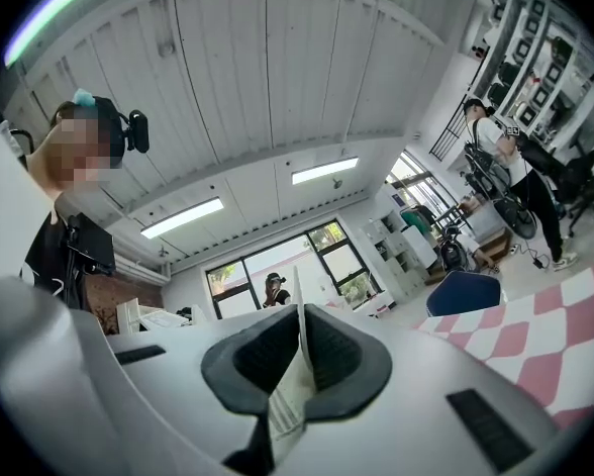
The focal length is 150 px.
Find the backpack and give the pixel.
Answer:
[291, 402]

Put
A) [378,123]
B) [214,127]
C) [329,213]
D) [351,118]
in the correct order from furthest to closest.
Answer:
[329,213] > [378,123] > [351,118] > [214,127]

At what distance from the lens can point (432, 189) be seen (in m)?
4.349

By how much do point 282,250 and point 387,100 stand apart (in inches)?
151.74

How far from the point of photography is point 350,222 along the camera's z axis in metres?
3.924

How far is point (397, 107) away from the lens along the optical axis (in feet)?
6.432

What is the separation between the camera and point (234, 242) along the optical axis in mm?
3433

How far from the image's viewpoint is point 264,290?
3.408 metres

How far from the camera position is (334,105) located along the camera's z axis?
1.670m

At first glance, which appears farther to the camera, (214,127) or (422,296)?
(422,296)

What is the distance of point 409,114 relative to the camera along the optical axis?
2092mm

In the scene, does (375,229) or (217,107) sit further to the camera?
(375,229)

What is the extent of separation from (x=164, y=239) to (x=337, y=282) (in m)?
3.832

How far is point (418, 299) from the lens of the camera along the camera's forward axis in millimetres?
2515

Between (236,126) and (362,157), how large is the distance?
2.571 meters

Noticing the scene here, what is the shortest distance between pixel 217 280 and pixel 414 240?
4844 millimetres

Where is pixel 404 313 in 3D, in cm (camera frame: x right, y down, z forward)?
(206.2, 149.1, 241.6)

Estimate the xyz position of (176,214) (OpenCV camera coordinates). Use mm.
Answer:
(-1588, -289, 1695)
